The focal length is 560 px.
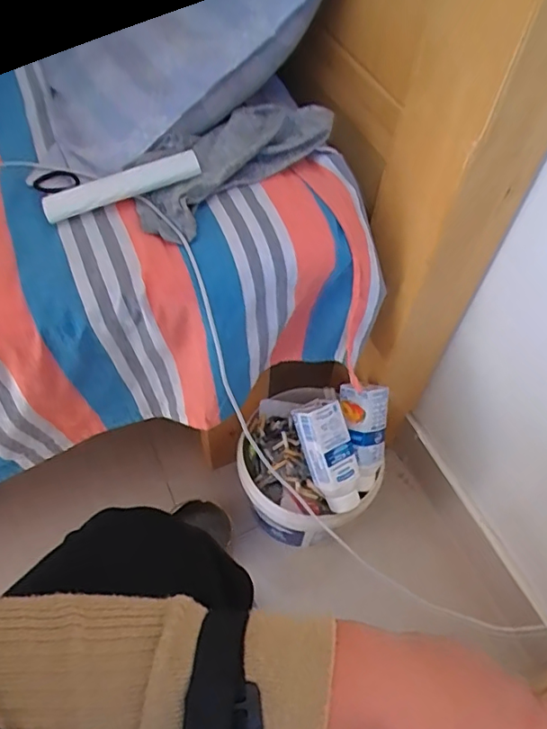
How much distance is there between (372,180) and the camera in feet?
1.94

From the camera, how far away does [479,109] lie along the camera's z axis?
1.378ft

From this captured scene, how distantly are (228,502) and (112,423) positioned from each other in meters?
0.35

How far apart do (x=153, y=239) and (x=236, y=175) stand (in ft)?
0.37

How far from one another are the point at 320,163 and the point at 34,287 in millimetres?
310

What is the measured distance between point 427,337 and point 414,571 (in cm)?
36.3

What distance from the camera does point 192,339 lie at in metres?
0.54

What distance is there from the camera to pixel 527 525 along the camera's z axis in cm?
69.1

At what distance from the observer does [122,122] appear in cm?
53.2

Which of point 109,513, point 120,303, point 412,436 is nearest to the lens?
point 109,513

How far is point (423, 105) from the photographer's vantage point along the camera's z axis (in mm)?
469

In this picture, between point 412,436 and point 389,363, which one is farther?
point 412,436

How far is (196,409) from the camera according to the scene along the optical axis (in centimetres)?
61.0

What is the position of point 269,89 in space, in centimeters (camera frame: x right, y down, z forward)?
(-0.4, -27.7, 56.5)

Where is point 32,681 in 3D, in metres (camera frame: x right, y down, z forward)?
(-0.111, 0.146, 0.259)

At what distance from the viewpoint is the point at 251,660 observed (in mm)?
268

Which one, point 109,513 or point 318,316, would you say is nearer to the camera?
point 109,513

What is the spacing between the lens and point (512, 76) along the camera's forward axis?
1.265 feet

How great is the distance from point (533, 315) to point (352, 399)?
228mm

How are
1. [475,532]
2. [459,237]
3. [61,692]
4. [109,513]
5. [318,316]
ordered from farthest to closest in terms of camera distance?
[475,532], [318,316], [459,237], [109,513], [61,692]

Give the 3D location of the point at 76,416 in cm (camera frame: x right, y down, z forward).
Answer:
(-20.5, 5.4, 58.4)

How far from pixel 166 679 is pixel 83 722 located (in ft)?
0.13

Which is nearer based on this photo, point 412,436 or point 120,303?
point 120,303
